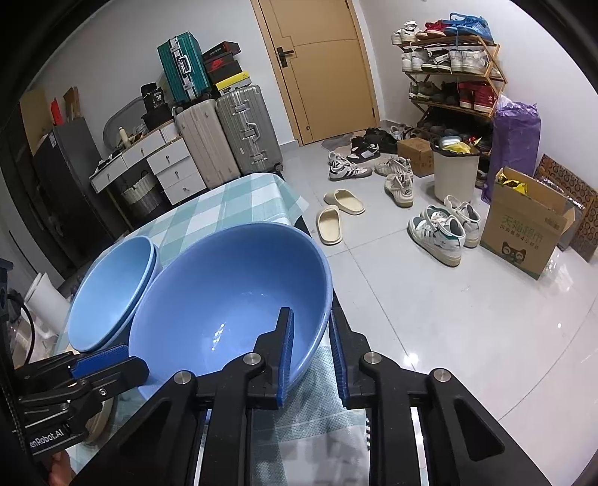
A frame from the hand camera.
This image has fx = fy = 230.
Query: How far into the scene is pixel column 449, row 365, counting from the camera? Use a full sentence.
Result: The camera sees pixel column 449, row 365 at a depth of 0.56 meters.
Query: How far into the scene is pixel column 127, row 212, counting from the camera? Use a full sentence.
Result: The camera sees pixel column 127, row 212 at a depth of 1.81 meters.
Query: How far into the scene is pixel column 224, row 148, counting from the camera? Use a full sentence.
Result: The camera sees pixel column 224, row 148 at a depth of 1.69 meters.
